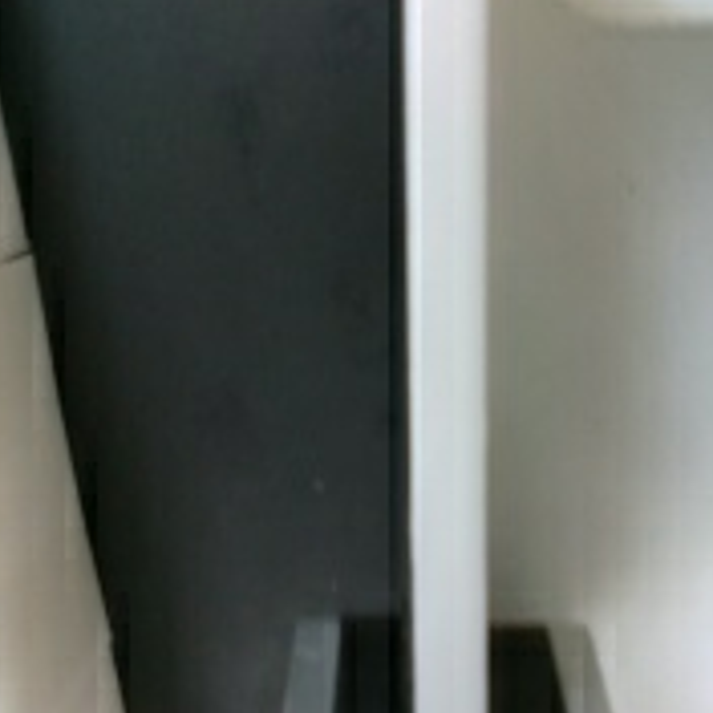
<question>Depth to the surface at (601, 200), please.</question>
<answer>About 7.9 centimetres from the camera.</answer>
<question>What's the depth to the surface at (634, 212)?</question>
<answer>Roughly 7.9 centimetres.</answer>
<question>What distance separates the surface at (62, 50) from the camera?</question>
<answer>Its depth is about 13.2 centimetres.</answer>
